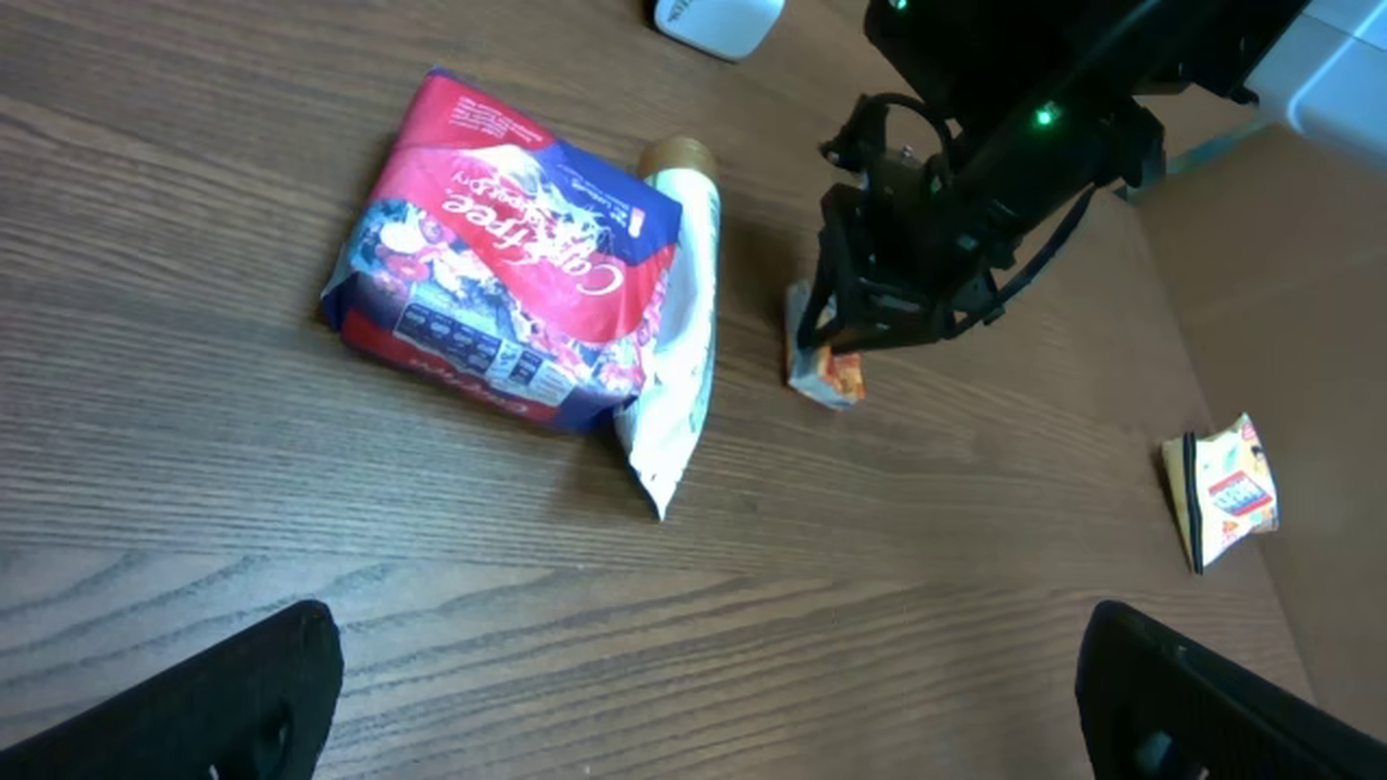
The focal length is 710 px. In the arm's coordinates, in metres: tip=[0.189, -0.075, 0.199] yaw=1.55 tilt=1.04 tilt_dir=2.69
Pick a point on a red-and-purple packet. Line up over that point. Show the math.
Red-and-purple packet: pixel (503, 271)
Where the gripper would land: (341, 688)
Error right in the image ≈ 0.018 m
Error up in the image ≈ 0.158 m
Image right, in the arm's axes = (cos(yaw), sin(yaw)) = (cos(1.55), sin(1.55)) = (0.021, 1.000)
Image up, in the arm's axes = (-sin(yaw), cos(yaw)) = (-1.000, 0.021)
Move = error right × image right + error up × image up = 0.018 × (0.021, 1.000) + 0.158 × (-1.000, 0.021) = (-0.158, 0.021) m
Target = tip + move = (0.189, -0.075) + (-0.158, 0.021) = (0.031, -0.054) m
Length of the move = √((-0.158)² + 0.021²) = 0.159 m
Lined up before the move (within 0.02 m)? 0.159 ≥ 0.02, so no
